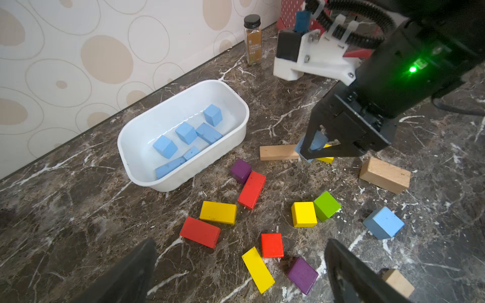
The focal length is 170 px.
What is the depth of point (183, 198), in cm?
32.2
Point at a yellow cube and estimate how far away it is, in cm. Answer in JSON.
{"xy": [304, 214], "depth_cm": 25.9}
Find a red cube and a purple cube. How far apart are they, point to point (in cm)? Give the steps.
Red cube: pixel (272, 245), depth ≈ 24.3 cm
Purple cube: pixel (241, 170), depth ≈ 30.9 cm
Gap in the image plane ≈ 10.3 cm
Depth gap = 30.9 - 24.3 = 6.6 cm
Distance = √(gap in the image plane² + depth gap²) = √(10.3² + 6.6²) = 12.2 cm
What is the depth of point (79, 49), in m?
0.375
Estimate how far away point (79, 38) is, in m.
0.365
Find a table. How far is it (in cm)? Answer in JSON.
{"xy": [78, 210], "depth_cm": 33.1}
